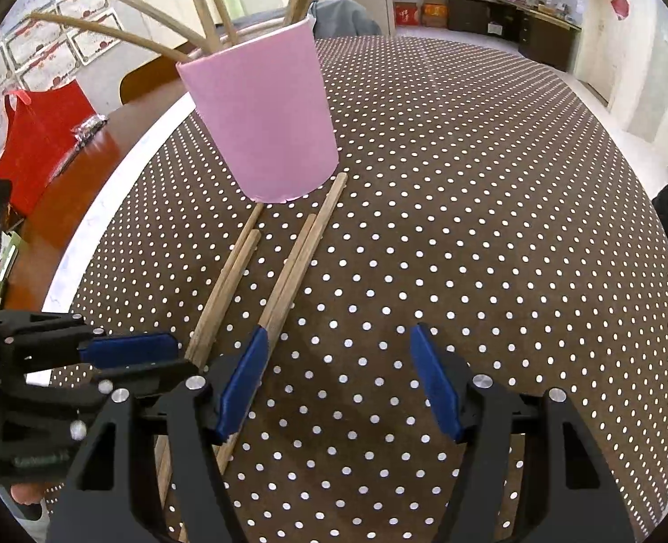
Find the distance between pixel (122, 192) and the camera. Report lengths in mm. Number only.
242

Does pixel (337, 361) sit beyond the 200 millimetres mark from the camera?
no

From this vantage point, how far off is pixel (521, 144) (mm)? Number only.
182

